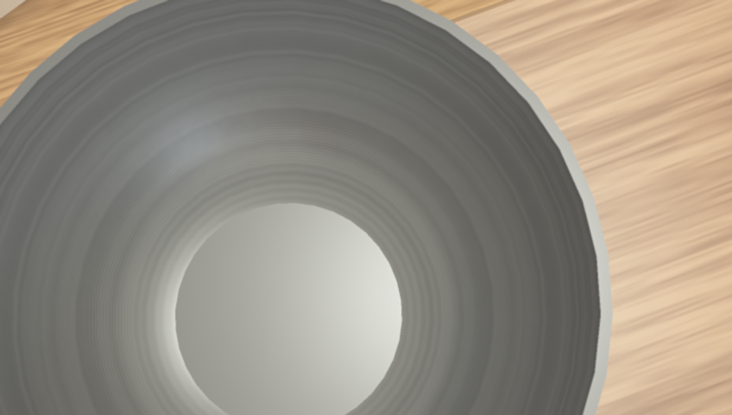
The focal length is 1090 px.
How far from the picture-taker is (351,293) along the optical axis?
0.34 metres

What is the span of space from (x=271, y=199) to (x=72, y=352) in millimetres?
77

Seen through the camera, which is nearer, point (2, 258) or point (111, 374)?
point (2, 258)

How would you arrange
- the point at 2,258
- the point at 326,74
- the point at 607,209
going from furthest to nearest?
the point at 607,209 → the point at 326,74 → the point at 2,258

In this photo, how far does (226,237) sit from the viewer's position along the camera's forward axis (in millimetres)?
346

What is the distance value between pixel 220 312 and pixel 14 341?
64 millimetres

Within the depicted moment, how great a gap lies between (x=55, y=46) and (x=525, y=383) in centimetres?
107.0

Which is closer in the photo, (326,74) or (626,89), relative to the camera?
(326,74)

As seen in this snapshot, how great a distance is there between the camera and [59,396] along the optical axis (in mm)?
316

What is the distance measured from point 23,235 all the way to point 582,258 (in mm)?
157

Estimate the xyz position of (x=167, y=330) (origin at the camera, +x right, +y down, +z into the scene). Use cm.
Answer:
(-6.2, 3.8, 34.1)

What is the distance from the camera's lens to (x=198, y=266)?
34.4 cm

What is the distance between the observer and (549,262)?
30.7cm

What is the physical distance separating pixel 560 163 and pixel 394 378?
91 mm

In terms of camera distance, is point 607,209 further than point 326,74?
Yes

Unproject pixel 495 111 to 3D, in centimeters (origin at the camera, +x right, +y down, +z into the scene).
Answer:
(3.6, -2.7, 30.4)

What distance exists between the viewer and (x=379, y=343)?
1.115ft

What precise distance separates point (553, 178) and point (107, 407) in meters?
0.15

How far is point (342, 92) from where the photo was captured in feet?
1.09

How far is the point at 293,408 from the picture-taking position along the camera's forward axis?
1.105 feet

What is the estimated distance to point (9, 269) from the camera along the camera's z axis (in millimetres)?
309

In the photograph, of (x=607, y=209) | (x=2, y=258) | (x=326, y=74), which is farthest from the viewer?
(x=607, y=209)

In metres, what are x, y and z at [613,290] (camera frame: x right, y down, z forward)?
(0.078, 0.026, 0.346)
